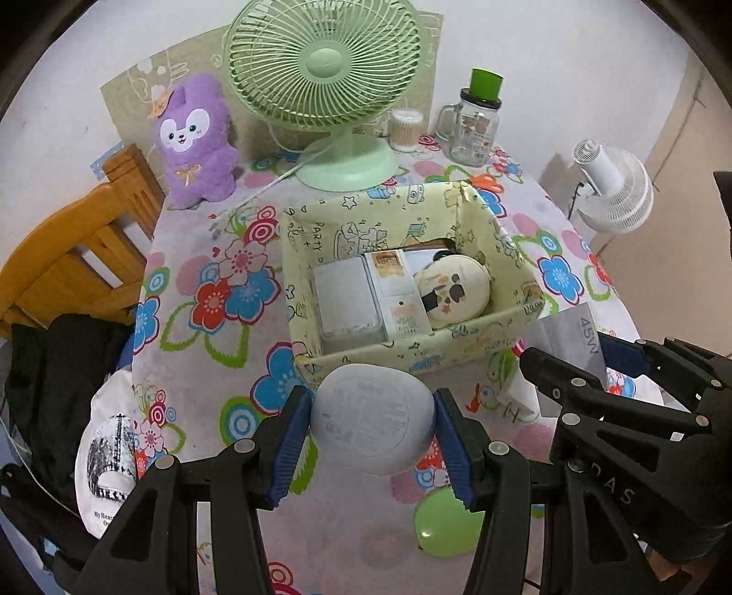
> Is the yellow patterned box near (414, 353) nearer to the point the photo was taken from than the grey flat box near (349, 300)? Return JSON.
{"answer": true}
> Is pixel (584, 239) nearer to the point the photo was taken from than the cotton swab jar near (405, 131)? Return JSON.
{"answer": false}
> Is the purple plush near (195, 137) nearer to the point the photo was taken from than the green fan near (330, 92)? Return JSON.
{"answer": false}
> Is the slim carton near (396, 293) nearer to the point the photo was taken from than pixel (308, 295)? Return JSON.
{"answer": false}
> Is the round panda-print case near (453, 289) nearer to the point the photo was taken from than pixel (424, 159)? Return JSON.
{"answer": true}
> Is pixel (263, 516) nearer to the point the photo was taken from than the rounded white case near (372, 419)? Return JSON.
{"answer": false}
